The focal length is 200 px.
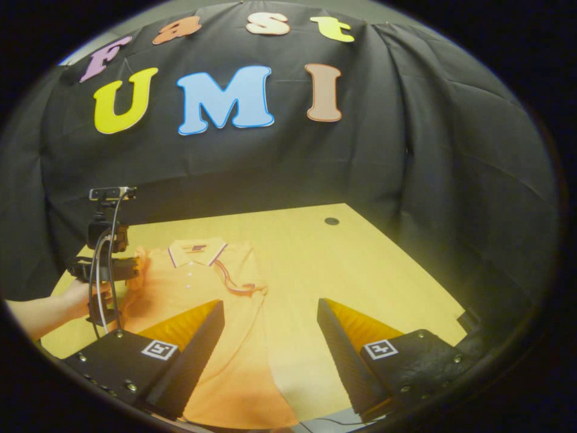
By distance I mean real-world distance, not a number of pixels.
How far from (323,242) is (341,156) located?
410 millimetres

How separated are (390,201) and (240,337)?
77.2 centimetres

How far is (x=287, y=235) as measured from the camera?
1.902 ft

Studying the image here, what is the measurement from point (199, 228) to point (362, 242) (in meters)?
0.53

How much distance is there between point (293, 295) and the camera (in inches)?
14.57

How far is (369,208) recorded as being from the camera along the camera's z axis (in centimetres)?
78.0

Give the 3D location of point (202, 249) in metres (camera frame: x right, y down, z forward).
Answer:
(-0.239, 0.105, 0.488)

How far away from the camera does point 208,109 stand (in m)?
0.54

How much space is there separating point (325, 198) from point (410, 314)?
0.60 metres

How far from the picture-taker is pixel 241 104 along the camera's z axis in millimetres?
556

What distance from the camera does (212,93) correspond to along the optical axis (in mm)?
508

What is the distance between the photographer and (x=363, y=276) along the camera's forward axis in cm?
41.6

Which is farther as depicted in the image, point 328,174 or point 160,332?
point 328,174

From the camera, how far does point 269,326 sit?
0.973ft

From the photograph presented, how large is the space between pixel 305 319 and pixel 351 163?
666 mm

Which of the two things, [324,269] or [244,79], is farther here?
[244,79]

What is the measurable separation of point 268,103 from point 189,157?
0.36m

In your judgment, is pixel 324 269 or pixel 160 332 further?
pixel 324 269

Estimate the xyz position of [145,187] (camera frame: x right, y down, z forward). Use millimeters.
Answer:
(-545, -134, 582)

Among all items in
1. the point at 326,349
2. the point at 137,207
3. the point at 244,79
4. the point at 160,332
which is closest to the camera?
the point at 160,332

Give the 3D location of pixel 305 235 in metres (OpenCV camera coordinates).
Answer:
(0.053, 0.065, 0.582)

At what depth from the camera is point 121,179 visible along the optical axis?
0.53 meters

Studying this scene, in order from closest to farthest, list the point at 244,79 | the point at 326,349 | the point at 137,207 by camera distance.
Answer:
the point at 326,349 → the point at 244,79 → the point at 137,207
